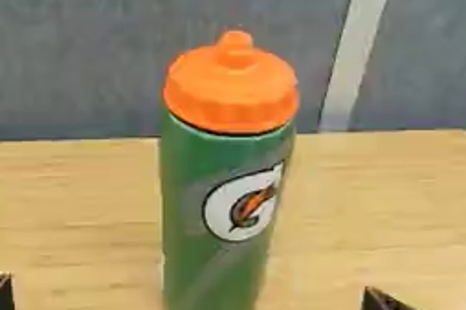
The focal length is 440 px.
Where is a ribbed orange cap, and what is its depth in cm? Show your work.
Position in the image: (232, 85)
Endpoints: (166, 81), (296, 81)
Size in the image = 296 - 166 = 130 px
True size ≈ 6.5 cm
Distance from the camera = focal length × true size / size in the image = 440 × 6.5 / 130 = 22.0 cm
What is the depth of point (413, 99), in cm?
57.7
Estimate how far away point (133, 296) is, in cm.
36.3
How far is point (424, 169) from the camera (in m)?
0.508
